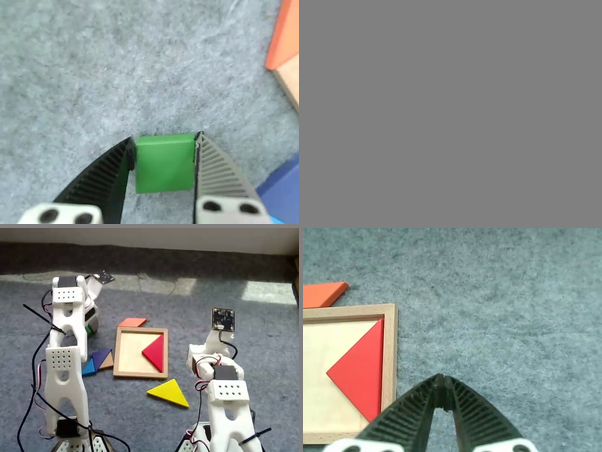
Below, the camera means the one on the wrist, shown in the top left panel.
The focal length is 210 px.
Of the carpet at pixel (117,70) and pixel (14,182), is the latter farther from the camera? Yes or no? Yes
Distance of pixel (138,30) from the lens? It's 0.10 meters away.
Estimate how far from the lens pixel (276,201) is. Close to 0.14 meters.
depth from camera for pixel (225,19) Close to 0.10 meters.
